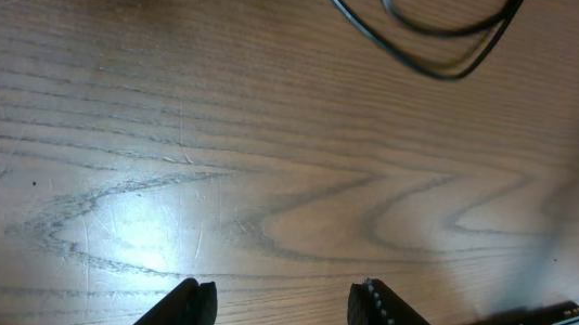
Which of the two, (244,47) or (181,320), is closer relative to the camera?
(181,320)

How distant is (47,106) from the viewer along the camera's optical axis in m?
0.156

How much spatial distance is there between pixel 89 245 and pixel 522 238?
0.415m

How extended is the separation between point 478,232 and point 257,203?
0.790 feet

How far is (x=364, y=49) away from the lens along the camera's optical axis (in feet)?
0.695

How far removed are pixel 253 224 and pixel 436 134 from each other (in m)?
0.151

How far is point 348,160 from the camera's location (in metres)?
0.239

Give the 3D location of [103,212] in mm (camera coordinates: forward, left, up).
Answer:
(184, 99, -27)

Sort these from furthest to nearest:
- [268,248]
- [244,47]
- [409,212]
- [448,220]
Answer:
[448,220], [409,212], [268,248], [244,47]

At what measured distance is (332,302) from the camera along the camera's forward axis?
0.291 metres

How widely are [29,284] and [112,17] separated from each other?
0.144 meters

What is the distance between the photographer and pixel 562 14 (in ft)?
0.889

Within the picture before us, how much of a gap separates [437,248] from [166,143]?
260 millimetres

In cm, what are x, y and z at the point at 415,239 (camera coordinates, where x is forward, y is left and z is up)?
(30.5, -10.9, -6.7)

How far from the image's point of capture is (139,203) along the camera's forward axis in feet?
0.622

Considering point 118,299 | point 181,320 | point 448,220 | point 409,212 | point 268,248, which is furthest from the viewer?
point 448,220

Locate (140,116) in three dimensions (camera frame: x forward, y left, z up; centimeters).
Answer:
(17.4, 7.4, 2.3)

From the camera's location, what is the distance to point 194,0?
0.165 metres

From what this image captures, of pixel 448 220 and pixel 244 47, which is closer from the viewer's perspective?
pixel 244 47

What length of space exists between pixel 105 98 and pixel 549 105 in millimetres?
345

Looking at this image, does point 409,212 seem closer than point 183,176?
No

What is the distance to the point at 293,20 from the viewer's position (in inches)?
7.38

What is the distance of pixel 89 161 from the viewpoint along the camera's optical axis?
0.562 ft
